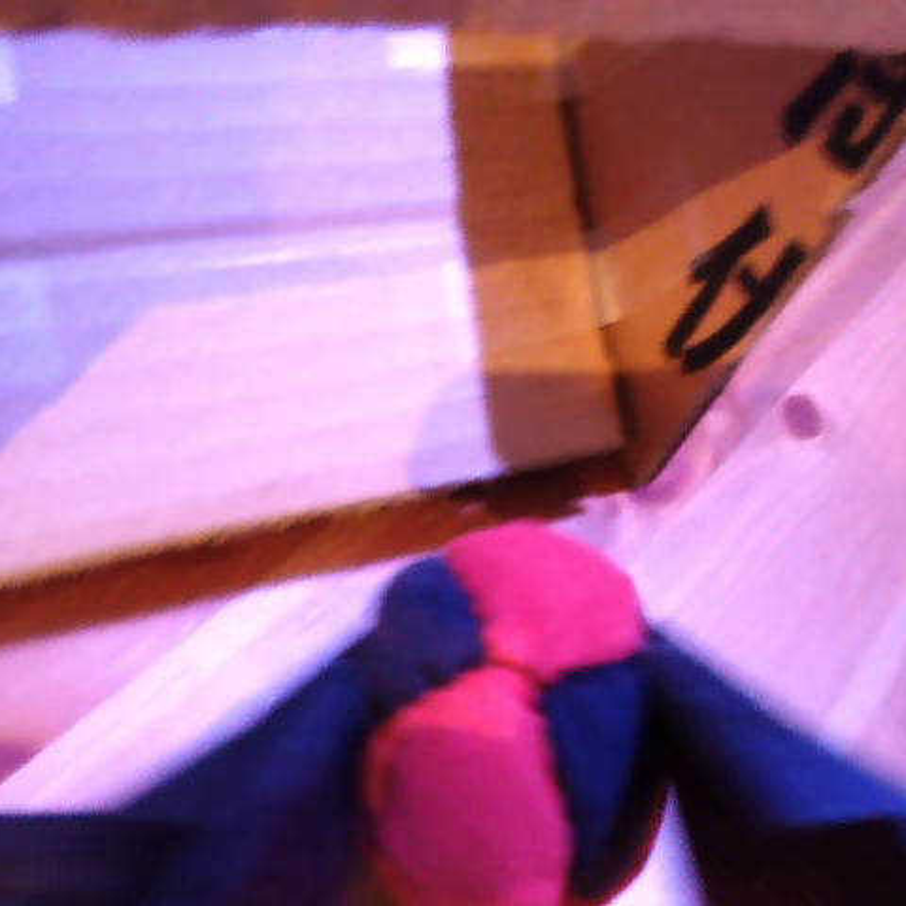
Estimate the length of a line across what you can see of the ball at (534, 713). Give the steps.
Actual size: about 3.2 cm
Endpoints: (379, 716), (649, 712)
Size in pixels = sqrt((649 - 379)^2 + (716 - 712)^2) = 270 px
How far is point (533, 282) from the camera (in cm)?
17.0
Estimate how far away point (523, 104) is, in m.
0.170
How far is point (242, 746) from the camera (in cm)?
9.1
